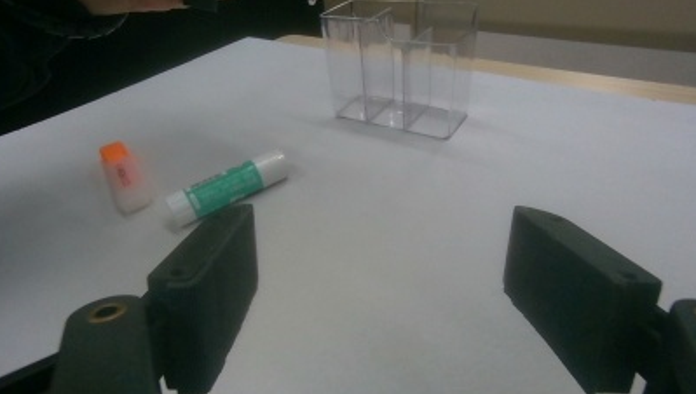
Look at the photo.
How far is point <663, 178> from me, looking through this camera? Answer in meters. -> I'd estimate 0.282 meters.
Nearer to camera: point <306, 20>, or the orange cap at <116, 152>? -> The orange cap at <116, 152> sits closer.
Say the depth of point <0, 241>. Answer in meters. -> Depth: 0.294 meters.
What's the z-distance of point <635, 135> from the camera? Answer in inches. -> Its depth is about 13.0 inches.
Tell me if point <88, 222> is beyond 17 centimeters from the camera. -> Yes
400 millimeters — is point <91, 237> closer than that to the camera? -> Yes
